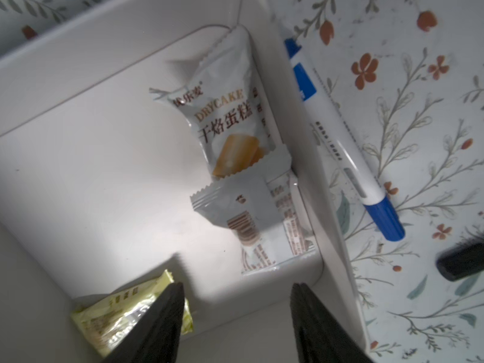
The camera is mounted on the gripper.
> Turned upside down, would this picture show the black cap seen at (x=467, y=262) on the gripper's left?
Yes
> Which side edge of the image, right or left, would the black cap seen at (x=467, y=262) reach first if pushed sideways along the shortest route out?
Right
